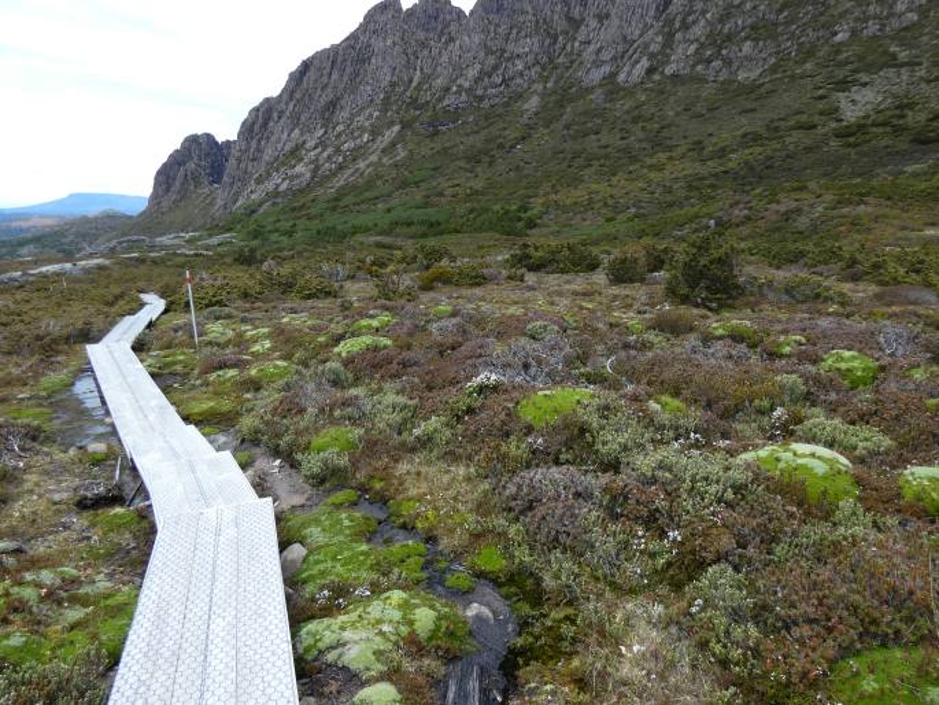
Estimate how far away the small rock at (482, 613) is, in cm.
663.3
